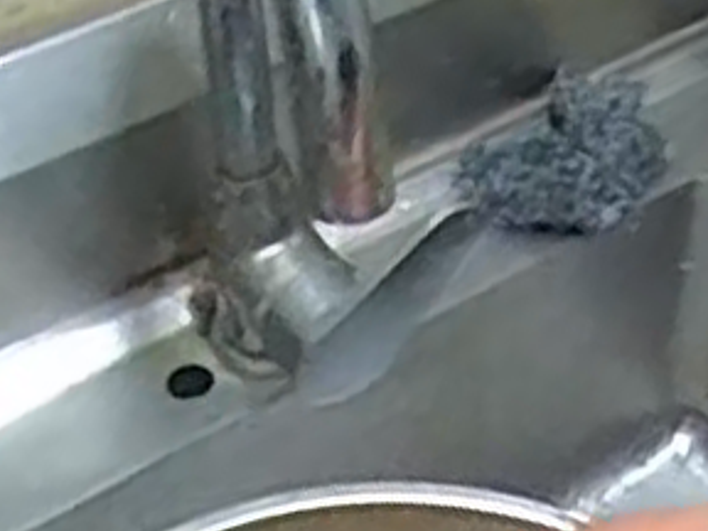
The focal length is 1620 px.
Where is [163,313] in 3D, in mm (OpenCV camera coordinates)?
(-84, 21, 742)

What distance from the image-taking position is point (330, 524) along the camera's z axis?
456 mm

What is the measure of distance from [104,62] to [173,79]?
0.037m

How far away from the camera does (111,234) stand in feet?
2.351

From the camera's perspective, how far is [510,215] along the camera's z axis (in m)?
0.758

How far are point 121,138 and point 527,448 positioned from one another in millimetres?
330

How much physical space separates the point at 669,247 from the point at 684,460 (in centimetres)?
15.3

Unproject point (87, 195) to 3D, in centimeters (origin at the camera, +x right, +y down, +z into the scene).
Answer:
(-10.9, -3.0, 69.1)

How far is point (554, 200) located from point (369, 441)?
14.3 centimetres

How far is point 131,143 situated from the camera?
0.684 metres

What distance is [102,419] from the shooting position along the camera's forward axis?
712mm

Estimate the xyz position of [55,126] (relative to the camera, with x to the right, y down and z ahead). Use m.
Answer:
(-0.118, -0.056, 0.664)

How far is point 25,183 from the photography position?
67.3 cm

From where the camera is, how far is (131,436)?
70.7cm

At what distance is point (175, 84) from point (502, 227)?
169 millimetres

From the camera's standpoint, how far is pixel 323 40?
404mm

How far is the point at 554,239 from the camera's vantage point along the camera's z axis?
75.9cm
